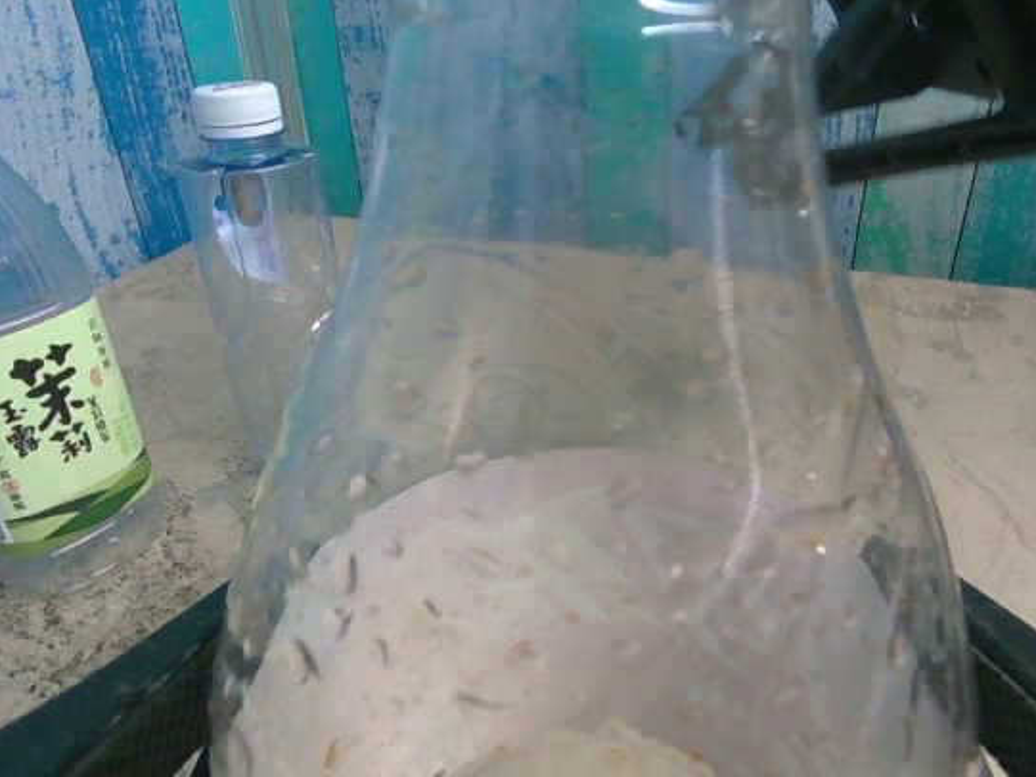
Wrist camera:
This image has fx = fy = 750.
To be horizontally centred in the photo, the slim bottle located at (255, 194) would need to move right.
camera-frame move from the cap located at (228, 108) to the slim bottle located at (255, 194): 0.5 cm right, 3.2 cm down and 1.3 cm forward
